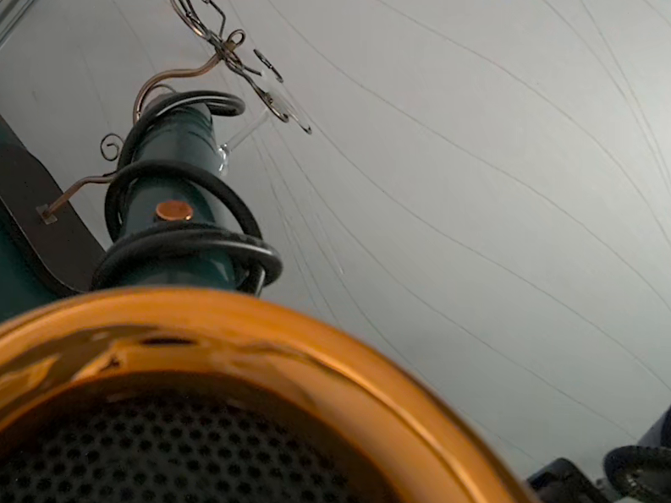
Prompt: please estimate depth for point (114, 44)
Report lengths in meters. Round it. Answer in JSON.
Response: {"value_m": 0.72}

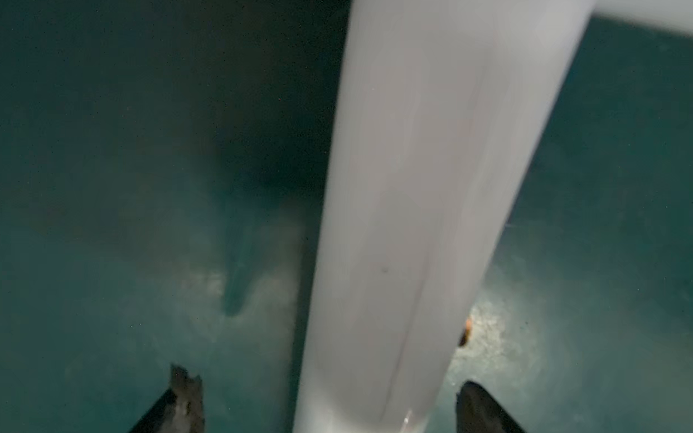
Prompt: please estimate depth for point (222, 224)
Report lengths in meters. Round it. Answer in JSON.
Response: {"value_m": 0.11}

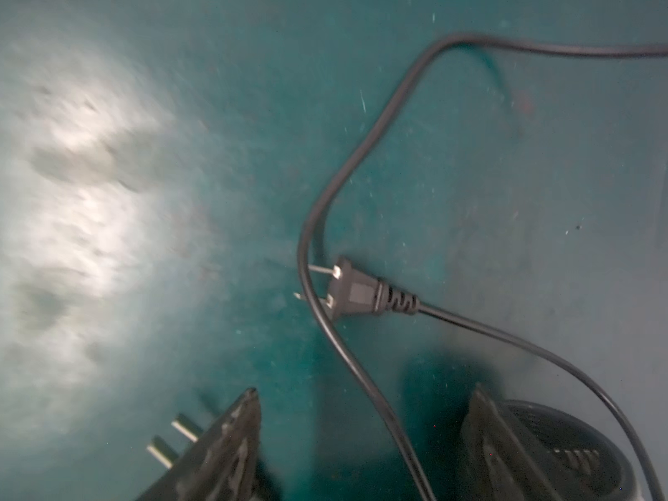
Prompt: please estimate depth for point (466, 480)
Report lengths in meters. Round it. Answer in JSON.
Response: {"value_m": 0.08}

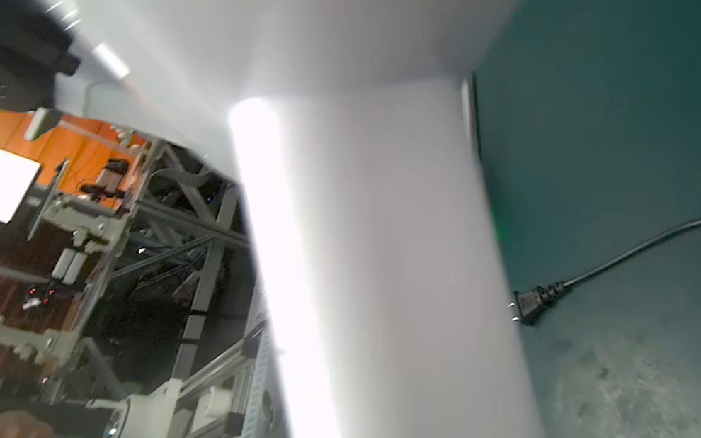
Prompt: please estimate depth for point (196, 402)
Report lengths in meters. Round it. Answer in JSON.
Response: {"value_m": 1.04}

